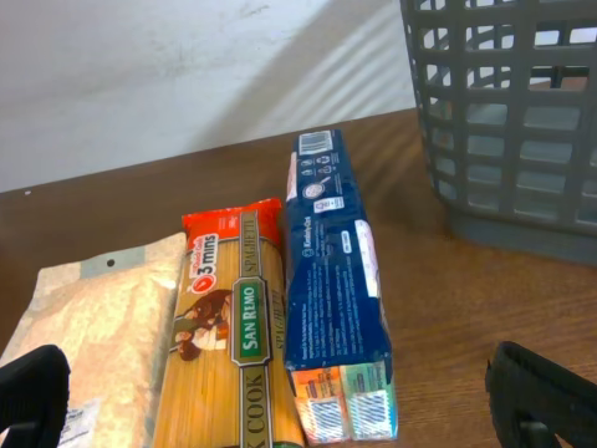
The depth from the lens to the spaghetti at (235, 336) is ten inches.
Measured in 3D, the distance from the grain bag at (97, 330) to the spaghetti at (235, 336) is five inches.
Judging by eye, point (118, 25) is twenty inches from the camera.
